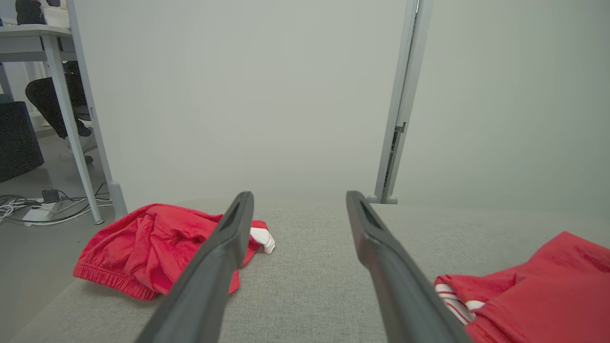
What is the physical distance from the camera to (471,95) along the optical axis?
2.302ft

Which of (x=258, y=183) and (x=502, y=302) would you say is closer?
(x=502, y=302)

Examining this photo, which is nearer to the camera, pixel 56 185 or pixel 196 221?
pixel 196 221

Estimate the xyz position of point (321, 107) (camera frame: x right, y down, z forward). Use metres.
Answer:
(0.058, -0.240, 0.733)

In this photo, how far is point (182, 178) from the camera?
0.842 meters

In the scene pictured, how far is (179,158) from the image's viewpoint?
2.669 ft

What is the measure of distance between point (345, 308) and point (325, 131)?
59.9cm

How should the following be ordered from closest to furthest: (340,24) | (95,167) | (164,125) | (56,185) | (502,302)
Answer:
(502,302) → (340,24) → (164,125) → (56,185) → (95,167)

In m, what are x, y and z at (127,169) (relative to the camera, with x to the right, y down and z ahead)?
(-0.637, -0.052, 0.834)

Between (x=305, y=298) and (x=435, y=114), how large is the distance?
72.0 cm

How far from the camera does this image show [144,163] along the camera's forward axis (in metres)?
0.823

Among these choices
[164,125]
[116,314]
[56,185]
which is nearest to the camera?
[116,314]

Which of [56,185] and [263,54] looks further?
[56,185]

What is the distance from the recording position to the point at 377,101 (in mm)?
721

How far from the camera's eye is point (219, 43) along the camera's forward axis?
668mm

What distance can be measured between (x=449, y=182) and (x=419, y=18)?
0.533 m

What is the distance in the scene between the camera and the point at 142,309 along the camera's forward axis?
24.2 centimetres

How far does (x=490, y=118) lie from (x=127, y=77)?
1.159 m

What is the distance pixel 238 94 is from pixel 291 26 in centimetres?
24.6

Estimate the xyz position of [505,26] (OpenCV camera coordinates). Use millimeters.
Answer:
(580, -449, 625)

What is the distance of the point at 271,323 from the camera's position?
0.231m

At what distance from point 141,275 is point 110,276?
55mm

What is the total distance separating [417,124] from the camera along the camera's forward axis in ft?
2.439
